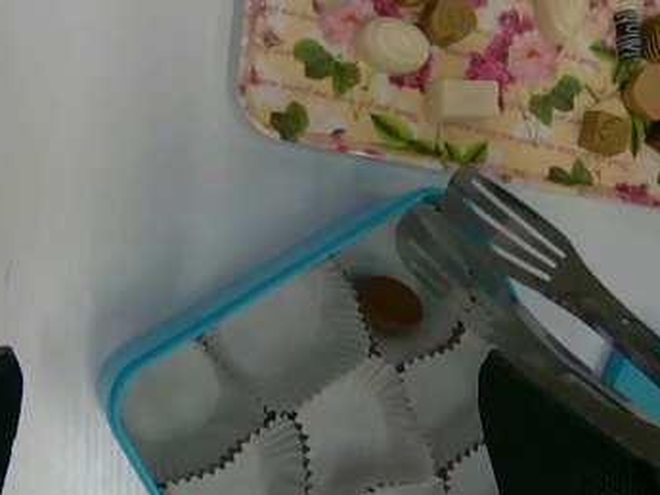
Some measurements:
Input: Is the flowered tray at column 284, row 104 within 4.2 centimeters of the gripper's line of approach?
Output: no
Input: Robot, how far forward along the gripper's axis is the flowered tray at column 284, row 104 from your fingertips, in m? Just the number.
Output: 0.217
